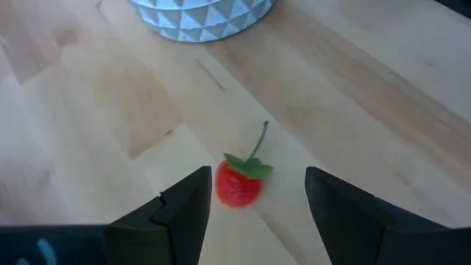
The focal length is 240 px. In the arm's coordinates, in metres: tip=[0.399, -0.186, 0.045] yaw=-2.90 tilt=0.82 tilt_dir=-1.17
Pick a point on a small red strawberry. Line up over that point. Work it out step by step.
Small red strawberry: at (237, 187)
Where the gripper would land: (264, 191)
Gap right in the image ≈ -0.013 m
Gap up in the image ≈ 0.000 m
Image right, in the arm's axes = (cos(yaw), sin(yaw)) = (cos(-2.90), sin(-2.90)) = (-0.971, -0.239)
Image up, in the arm's axes = (-sin(yaw), cos(yaw)) = (0.239, -0.971)
Move = gap right × image right + gap up × image up = -0.013 × (-0.971, -0.239) + 0.000 × (0.239, -0.971) = (0.013, 0.003) m
Target = tip + move = (0.399, -0.186) + (0.013, 0.003) = (0.412, -0.183) m
Distance to move = √(0.013² + 0.003²) = 0.013 m
Lined up before moving (within 0.02 m)? 0.013 < 0.02, so yes
